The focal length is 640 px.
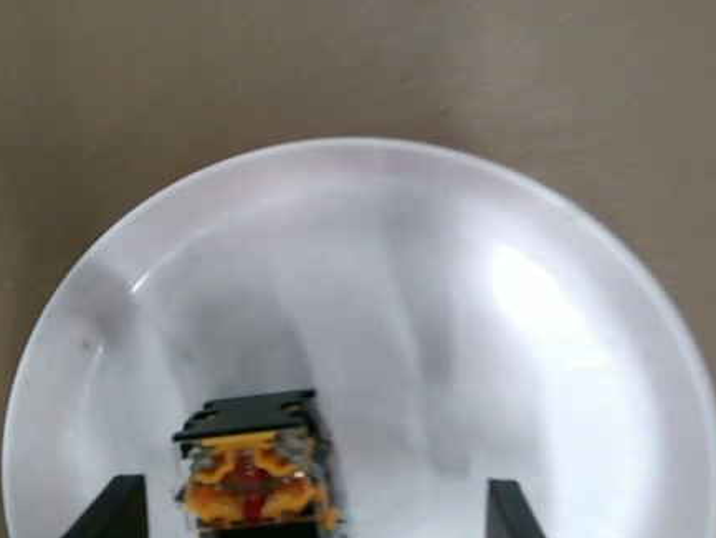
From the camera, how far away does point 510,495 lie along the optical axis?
13.8 centimetres

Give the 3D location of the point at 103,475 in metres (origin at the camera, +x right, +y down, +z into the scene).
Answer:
(-0.069, 0.056, 0.173)

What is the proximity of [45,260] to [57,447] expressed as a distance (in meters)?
0.05

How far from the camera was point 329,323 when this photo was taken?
16.5 centimetres

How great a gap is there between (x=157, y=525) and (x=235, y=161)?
102 millimetres

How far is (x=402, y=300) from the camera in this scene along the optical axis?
0.16m

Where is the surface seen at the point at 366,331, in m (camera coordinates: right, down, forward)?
(0.002, 0.016, 0.165)

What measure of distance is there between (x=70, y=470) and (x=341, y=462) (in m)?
0.07

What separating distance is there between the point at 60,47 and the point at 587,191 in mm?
141

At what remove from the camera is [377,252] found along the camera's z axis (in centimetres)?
16.1

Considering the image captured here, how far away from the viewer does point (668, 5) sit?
157 millimetres

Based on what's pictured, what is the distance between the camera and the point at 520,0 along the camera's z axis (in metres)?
0.16

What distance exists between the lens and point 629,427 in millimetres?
165

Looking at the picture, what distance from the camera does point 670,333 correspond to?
0.513 feet
